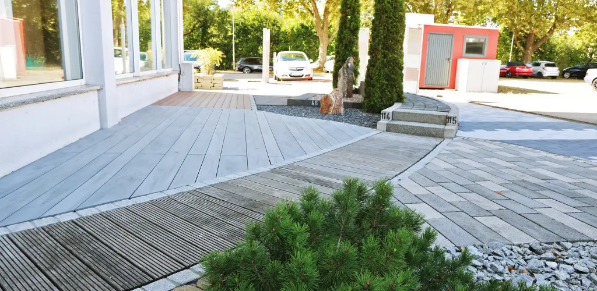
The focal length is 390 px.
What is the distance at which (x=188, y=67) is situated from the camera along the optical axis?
39.2 feet

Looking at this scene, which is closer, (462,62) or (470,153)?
(470,153)

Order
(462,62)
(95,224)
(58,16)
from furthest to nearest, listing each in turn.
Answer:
(462,62), (58,16), (95,224)

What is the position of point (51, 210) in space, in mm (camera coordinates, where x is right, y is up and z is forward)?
(-1826, -484, 2898)

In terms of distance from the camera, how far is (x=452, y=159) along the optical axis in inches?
199

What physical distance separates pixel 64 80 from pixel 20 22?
2.84 feet

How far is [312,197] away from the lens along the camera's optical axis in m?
1.82

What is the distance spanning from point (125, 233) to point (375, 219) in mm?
1737

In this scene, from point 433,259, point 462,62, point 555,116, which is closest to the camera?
point 433,259

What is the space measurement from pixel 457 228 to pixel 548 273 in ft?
2.19

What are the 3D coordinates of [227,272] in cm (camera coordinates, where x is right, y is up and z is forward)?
(-26, -46, 142)

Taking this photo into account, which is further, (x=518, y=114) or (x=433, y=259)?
(x=518, y=114)

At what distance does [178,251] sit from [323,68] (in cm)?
2866

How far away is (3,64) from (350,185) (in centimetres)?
417

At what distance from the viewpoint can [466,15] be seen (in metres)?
22.6

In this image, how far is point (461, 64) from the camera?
648 inches

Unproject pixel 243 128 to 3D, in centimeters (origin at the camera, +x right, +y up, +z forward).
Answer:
(-89, 27, 639)

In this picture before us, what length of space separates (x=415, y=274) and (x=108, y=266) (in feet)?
5.42

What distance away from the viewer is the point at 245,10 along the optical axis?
94.5ft

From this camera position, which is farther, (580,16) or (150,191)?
(580,16)

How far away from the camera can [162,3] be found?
35.9 ft

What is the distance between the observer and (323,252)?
1387 millimetres

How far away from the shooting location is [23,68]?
4469 millimetres
